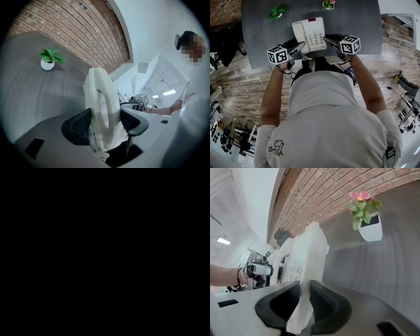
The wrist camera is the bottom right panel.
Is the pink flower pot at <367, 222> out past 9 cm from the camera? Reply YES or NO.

YES

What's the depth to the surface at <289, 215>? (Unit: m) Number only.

0.982

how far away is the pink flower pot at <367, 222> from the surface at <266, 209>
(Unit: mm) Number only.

1329

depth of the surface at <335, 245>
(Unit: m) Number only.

0.346

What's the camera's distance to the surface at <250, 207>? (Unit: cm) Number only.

109.4

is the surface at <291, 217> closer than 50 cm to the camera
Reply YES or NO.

NO

